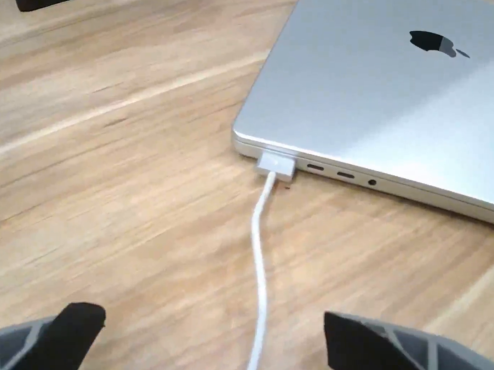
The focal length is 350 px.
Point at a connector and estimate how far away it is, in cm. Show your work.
Position in the image: (277, 163)
Endpoints: (259, 160), (294, 171)
Apparent size = sqrt((294 - 259)^2 + (171 - 160)^2) = 37 px
Real size: about 1.8 cm
Depth = focal length * real size / apparent size = 350 * 1.8 / 37 = 17.0 cm
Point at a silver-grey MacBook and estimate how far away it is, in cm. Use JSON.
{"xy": [401, 86], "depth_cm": 19.6}
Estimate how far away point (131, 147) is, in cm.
19.1
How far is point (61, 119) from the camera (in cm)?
20.8
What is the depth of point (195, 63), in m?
0.241
